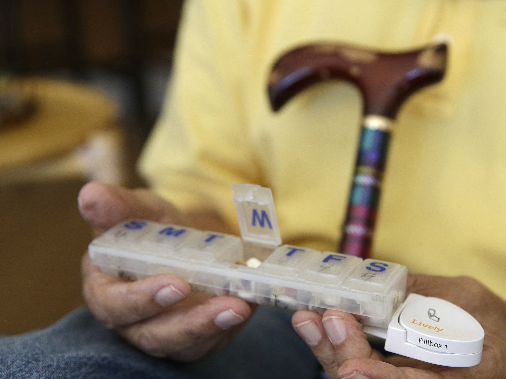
What's the distance from my viewpoint to the colorful patterned cane at x=366, y=186?
510 mm
Jaw opening for the open pillbox lid?
19 mm
What's the z-distance of the pill organizer at x=293, y=277 from the camera?
412 mm
How long is the pill organizer at x=293, y=277, measured along its longest visible side?
188 mm
How long is the open pillbox lid, as best you can tell?
34 mm
What distance separates the open pillbox lid from the camera?
436 mm
